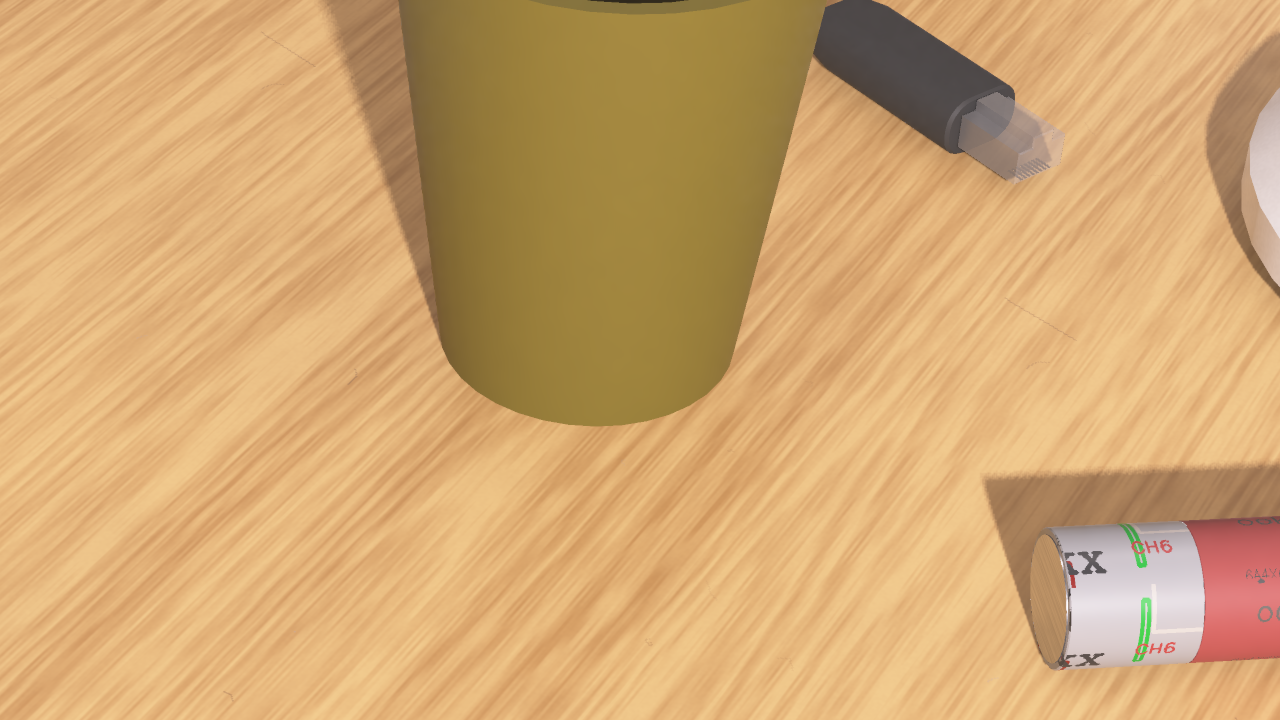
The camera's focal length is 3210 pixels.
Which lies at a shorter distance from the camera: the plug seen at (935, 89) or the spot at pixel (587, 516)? spot at pixel (587, 516)
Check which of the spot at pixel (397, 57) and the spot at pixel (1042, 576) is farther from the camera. spot at pixel (397, 57)
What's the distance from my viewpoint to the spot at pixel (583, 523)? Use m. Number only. 0.494
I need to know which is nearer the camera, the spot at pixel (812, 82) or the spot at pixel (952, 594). spot at pixel (952, 594)
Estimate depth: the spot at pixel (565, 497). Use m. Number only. 0.498
